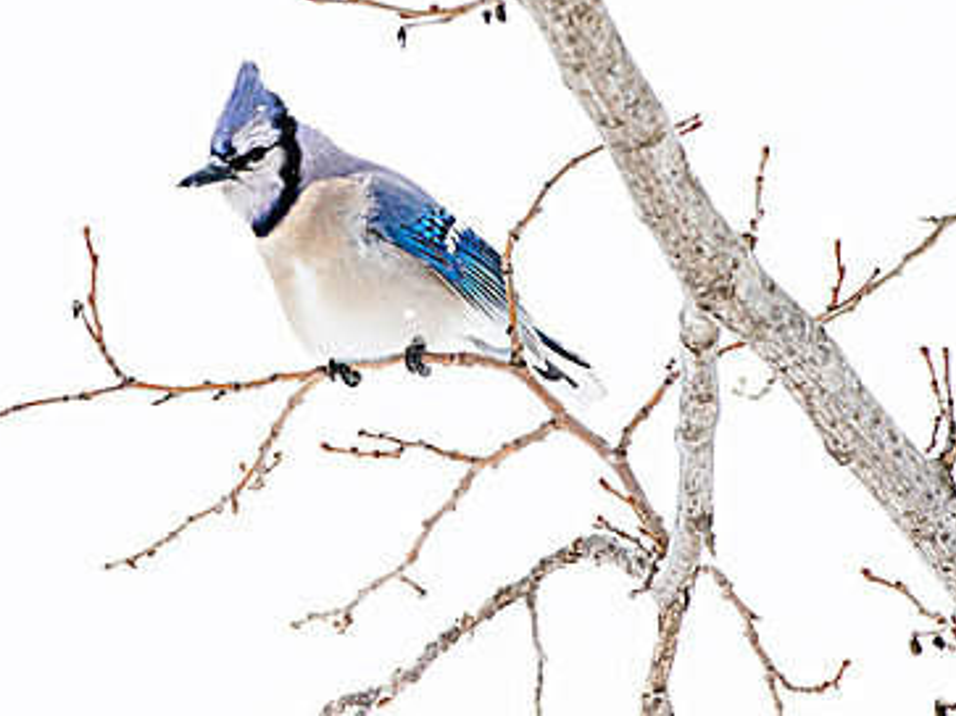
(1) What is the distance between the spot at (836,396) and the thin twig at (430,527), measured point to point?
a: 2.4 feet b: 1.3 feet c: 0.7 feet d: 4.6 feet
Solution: c
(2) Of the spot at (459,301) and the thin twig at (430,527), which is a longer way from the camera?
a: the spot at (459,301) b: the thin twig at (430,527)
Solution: a
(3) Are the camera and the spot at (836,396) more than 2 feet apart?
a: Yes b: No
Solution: a
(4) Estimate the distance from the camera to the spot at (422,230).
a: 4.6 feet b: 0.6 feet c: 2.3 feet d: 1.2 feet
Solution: a
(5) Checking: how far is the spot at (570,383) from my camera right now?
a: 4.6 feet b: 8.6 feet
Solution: a
